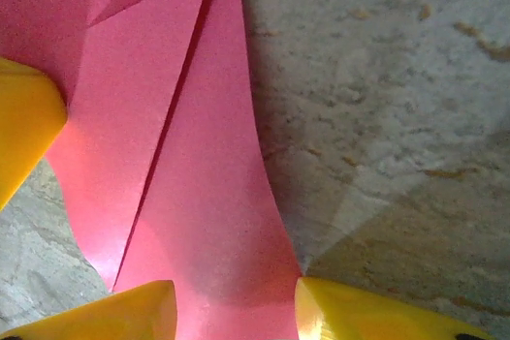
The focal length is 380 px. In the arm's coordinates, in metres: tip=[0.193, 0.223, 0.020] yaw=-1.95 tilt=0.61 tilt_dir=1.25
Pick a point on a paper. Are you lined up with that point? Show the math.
Paper: pixel (121, 8)
Spot straight below the gripper: (252, 279)
Gap right in the image ≈ -0.034 m
Gap up in the image ≈ 0.065 m
Image right, in the arm's axes = (cos(yaw), sin(yaw)) = (cos(-1.95), sin(-1.95)) = (-0.370, -0.929)
Image up, in the arm's axes = (-sin(yaw), cos(yaw)) = (0.929, -0.370)
Move = gap right * image right + gap up * image up = -0.034 * (-0.370, -0.929) + 0.065 * (0.929, -0.370) = (0.073, 0.008) m
Target = tip + move = (0.193, 0.223) + (0.073, 0.008) = (0.266, 0.231) m
Length of the move = sqrt(0.073^2 + 0.008^2) = 0.073 m
Lined up (within 0.02 m)? 0.073 >= 0.02, so no
